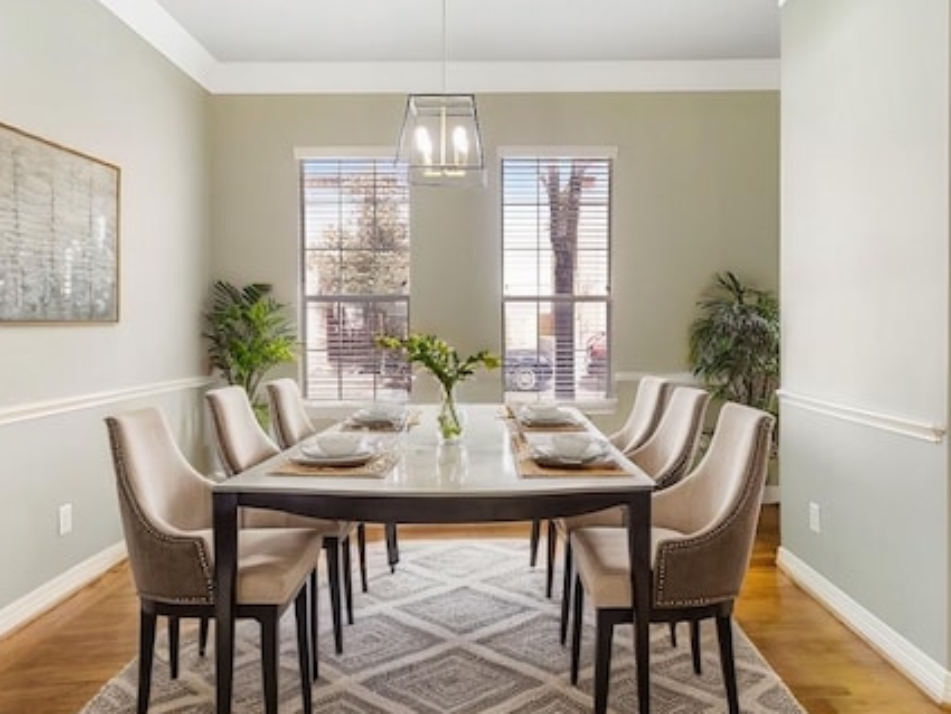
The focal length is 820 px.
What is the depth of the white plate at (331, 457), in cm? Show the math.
Edges: (298, 455), (374, 460)
True span ~ 23.6 cm
Span in pixels = sqrt((374 - 298)**2 + (460 - 455)**2) = 76 px
Depth = focal length * true span / span in pixels = 820 * 23.6 / 76 = 254.6 cm
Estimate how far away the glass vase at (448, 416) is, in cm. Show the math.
Edges: (444, 391), (452, 441)
True span ~ 18.4 cm
Span in pixels = sqrt((452 - 444)**2 + (441 - 391)**2) = 51 px
Depth = focal length * true span / span in pixels = 820 * 18.4 / 51 = 295.8 cm
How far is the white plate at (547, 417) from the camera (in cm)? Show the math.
Edges: (520, 417), (573, 416)
True span ~ 21.7 cm
Span in pixels = sqrt((573 - 520)**2 + (417 - 416)**2) = 53 px
Depth = focal length * true span / span in pixels = 820 * 21.7 / 53 = 335.7 cm
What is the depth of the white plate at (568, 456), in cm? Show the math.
Edges: (530, 455), (607, 454)
True span ~ 23.2 cm
Span in pixels = sqrt((607 - 530)**2 + (455 - 454)**2) = 77 px
Depth = focal length * true span / span in pixels = 820 * 23.2 / 77 = 247.1 cm
